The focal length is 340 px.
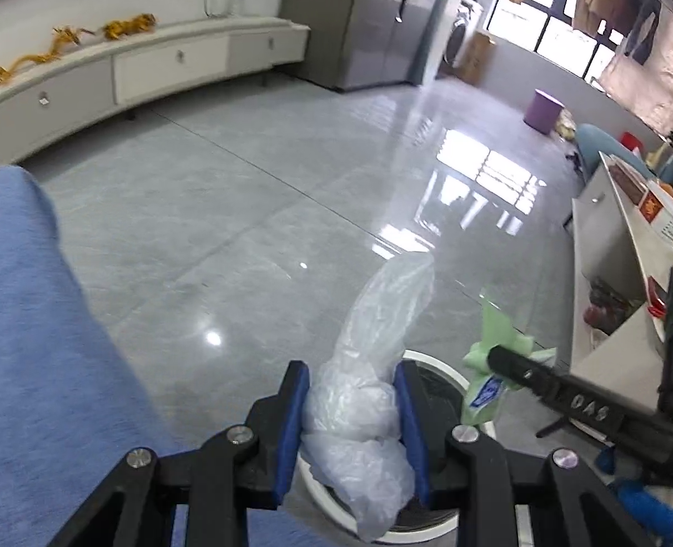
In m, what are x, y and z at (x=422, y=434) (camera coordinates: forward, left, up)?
(0.080, -0.022, -0.042)

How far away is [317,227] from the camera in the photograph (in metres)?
0.999

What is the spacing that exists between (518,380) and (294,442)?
160 millimetres

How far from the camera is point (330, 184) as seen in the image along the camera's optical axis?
117.4cm

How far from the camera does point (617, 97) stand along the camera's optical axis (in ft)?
7.864

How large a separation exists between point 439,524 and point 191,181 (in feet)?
3.682

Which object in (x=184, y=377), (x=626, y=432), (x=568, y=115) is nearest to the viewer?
(x=626, y=432)

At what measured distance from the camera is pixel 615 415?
0.114 metres

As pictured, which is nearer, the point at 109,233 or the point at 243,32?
the point at 109,233

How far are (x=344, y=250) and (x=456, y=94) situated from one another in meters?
2.564

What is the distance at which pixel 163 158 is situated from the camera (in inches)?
43.47

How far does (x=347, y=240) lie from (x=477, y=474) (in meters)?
0.938

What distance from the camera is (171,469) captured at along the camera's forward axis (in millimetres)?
68

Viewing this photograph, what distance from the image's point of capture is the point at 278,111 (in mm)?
1545

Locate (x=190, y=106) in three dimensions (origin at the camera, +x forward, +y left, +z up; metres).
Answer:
(1.438, 0.731, 0.824)

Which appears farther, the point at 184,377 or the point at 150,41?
the point at 150,41

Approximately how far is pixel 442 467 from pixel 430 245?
1.039 m

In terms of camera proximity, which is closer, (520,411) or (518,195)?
(520,411)

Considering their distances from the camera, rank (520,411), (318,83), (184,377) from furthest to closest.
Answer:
(318,83)
(520,411)
(184,377)

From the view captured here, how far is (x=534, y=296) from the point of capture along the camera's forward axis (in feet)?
3.324

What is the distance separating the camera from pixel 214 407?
0.594 m

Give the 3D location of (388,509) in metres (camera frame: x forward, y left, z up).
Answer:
(0.087, -0.015, -0.073)

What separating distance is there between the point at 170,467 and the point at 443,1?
9.528 ft
